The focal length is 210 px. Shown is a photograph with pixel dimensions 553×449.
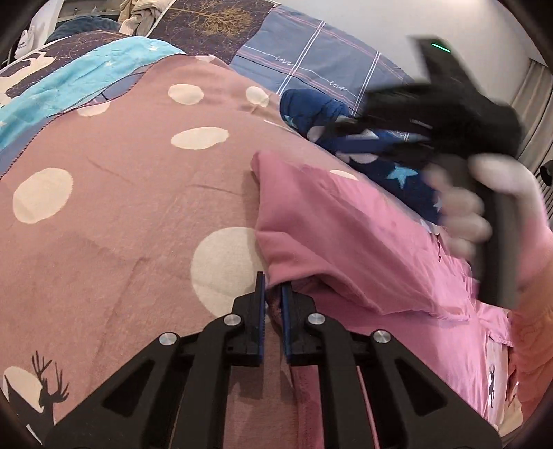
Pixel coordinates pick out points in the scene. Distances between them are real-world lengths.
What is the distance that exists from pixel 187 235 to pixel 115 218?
56 millimetres

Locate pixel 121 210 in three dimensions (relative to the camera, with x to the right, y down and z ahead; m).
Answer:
(-0.109, -0.010, 0.123)

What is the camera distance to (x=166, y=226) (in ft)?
0.414

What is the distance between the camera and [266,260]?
0.134 meters

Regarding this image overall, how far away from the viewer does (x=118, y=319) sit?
0.076m

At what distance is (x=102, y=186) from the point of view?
0.132 metres

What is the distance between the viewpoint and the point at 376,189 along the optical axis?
307 millimetres

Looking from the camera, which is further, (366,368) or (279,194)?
(279,194)

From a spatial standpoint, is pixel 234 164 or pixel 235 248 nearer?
pixel 235 248

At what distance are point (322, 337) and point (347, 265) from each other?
7.4 cm

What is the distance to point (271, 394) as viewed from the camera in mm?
81

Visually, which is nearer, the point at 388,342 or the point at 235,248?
the point at 388,342

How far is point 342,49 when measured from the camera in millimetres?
690

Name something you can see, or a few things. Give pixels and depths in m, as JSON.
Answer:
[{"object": "dotted bedspread", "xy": [121, 207], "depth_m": 0.125}, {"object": "pink garment", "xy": [345, 241], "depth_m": 0.149}]

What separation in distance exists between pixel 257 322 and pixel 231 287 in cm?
3.6

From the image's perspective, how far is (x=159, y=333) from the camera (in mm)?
81

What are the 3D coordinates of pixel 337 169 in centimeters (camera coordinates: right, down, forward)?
(8.9, -7.8, 28.5)
